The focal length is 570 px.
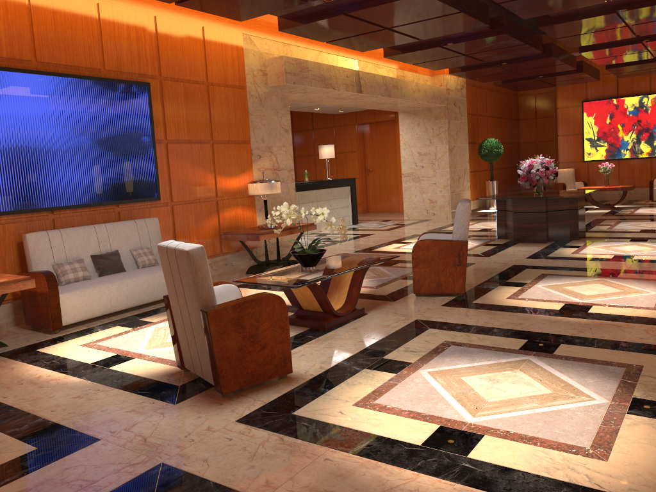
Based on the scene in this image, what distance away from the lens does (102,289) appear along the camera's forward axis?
572cm

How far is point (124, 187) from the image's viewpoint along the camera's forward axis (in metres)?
6.71

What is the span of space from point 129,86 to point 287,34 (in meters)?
3.39

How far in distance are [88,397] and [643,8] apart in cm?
817

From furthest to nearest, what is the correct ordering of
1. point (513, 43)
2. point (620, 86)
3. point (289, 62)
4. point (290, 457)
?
point (620, 86), point (513, 43), point (289, 62), point (290, 457)

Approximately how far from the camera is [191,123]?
7611mm

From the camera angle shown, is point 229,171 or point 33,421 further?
point 229,171

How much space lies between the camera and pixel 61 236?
19.2 ft

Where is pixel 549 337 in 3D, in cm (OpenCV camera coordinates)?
(167, 86, 428)

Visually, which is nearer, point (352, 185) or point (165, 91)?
point (165, 91)

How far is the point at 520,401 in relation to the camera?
3.19 metres

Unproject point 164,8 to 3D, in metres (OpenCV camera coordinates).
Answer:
(-2.09, -2.75, 7.28)

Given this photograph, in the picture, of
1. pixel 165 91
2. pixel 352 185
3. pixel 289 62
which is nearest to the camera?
pixel 165 91

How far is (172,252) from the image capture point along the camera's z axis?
142 inches

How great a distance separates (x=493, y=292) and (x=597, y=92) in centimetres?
1258

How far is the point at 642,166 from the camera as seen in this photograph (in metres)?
15.6

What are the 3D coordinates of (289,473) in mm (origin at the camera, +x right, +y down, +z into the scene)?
(-174, 1141, 2593)

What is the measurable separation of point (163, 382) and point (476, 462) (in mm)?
2212

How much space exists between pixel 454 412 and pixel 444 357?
92 centimetres

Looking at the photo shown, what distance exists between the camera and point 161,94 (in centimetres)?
723

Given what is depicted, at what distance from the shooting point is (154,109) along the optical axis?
7.12 m

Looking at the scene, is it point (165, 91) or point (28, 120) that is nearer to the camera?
point (28, 120)

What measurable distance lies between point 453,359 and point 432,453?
4.35 ft
